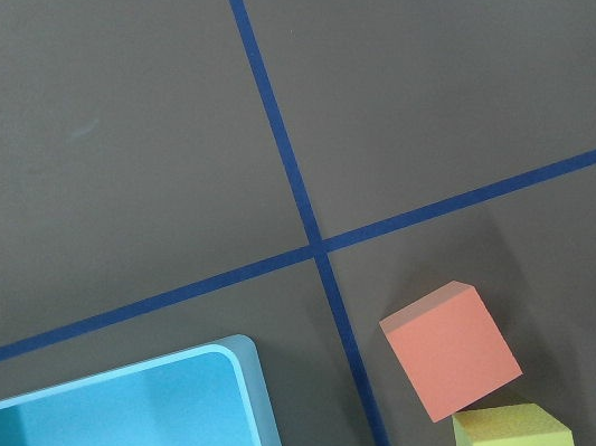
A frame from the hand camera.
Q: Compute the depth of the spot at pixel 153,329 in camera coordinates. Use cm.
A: 39.5
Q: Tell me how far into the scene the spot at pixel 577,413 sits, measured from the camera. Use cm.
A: 36.9
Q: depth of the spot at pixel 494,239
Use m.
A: 0.379
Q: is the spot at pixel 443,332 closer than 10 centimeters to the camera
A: No.
